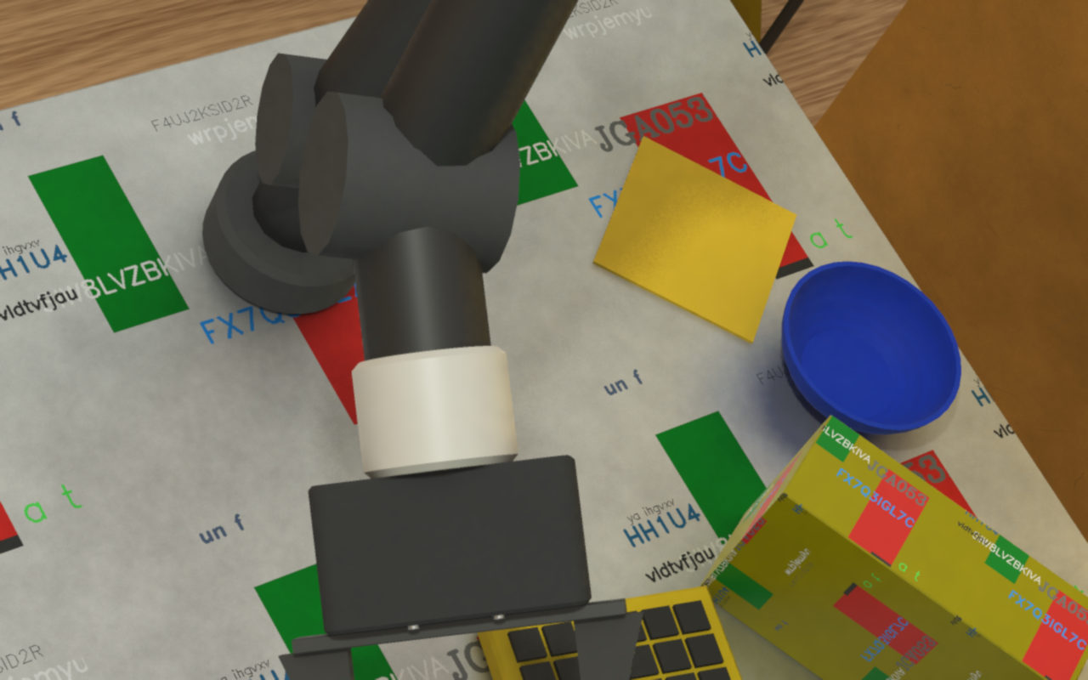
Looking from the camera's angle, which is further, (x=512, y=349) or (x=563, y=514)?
(x=512, y=349)

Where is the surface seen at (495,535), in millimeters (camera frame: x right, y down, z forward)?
(-19, 77, 1149)

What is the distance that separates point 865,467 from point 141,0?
148.3cm

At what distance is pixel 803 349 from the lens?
1634mm

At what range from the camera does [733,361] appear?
63.66 inches

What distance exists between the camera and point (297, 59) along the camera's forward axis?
143.6cm

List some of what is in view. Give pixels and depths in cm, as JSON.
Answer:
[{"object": "tile", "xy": [695, 240], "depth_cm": 165.0}]

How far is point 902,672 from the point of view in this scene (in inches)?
58.71

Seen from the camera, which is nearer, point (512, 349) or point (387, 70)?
point (387, 70)

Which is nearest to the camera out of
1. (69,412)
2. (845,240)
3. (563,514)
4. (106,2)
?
(563,514)

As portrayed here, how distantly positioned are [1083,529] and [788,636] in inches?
25.76

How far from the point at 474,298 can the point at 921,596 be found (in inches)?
14.99

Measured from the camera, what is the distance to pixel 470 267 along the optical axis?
45.82 inches

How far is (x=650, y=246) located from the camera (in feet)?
5.367

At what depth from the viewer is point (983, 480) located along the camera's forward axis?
1.637 m

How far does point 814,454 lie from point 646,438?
133mm

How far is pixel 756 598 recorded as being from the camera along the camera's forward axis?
4.950 feet

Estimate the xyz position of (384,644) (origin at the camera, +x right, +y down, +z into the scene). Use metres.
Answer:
(-0.079, 0.150, 1.445)
